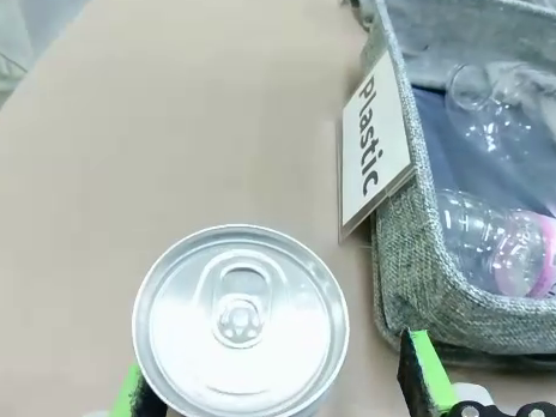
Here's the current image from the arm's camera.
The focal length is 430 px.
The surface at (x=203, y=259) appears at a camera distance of 11.1 cm.
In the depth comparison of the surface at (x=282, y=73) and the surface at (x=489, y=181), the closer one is the surface at (x=489, y=181).
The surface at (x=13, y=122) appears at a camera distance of 31.0 cm.
